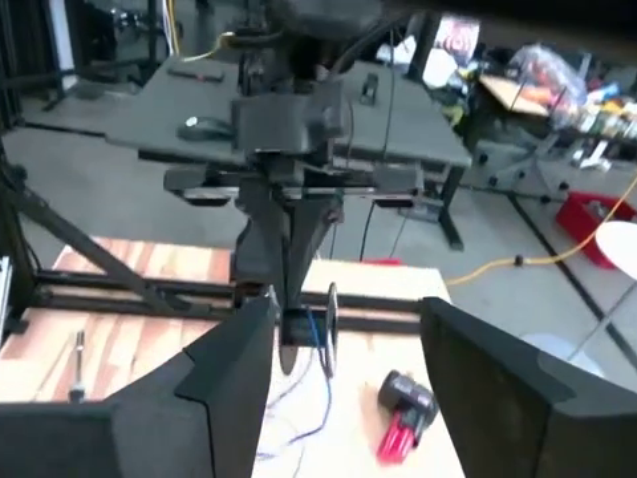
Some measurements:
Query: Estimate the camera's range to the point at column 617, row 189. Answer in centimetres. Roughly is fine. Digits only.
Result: 337
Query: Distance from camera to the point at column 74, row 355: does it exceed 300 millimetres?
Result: yes
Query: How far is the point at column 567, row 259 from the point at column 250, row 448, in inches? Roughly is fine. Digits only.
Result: 115
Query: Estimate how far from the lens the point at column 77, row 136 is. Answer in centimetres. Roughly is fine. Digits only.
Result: 260
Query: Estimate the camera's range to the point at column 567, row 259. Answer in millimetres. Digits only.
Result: 2586
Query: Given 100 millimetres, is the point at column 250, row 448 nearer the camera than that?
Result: yes
